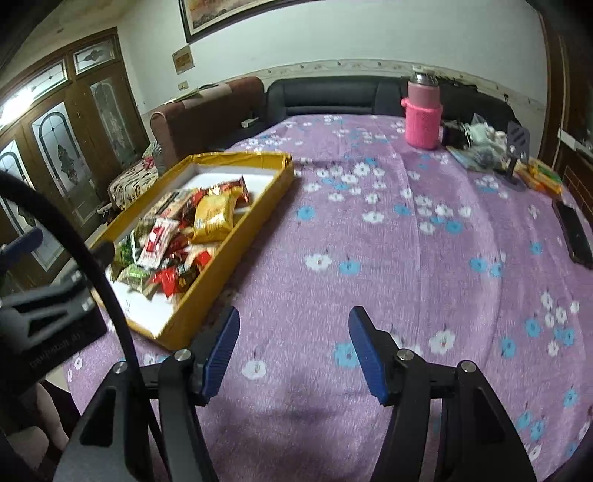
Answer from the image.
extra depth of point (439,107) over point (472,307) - 16.5 centimeters
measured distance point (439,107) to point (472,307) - 40.1 centimeters
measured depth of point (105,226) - 201.3 centimeters
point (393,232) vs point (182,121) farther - point (182,121)
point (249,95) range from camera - 144.6 centimeters
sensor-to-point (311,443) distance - 11.2 centimeters
